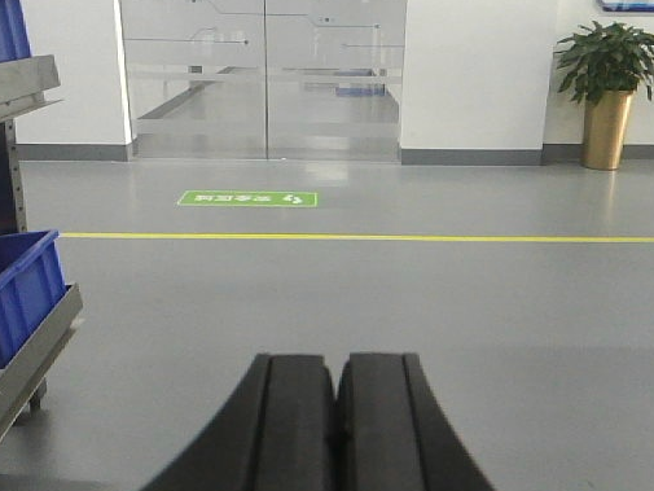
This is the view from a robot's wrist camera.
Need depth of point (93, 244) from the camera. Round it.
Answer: around 281 centimetres
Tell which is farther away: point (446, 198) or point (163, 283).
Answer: point (446, 198)
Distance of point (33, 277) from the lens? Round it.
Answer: around 131 centimetres
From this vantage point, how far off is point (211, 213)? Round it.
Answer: around 321 centimetres
